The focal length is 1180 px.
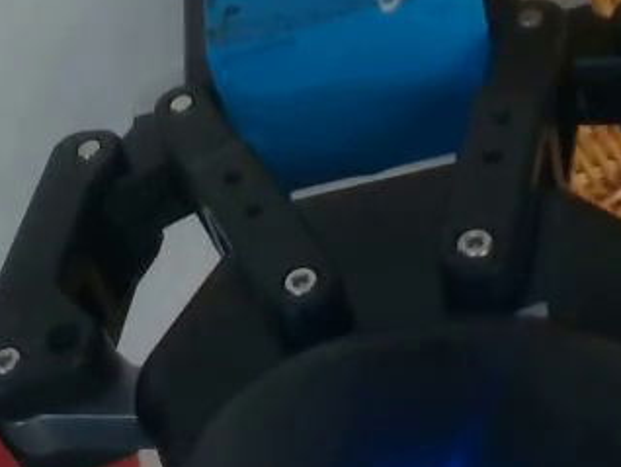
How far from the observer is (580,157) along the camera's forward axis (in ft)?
1.322

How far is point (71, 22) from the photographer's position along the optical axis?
358 mm

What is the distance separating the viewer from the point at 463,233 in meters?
0.141

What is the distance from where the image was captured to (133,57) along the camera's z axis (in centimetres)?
36.9

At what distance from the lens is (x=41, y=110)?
1.234 ft

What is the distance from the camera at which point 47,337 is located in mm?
153

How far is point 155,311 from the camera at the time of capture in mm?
437

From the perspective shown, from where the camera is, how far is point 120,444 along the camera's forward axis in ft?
0.503
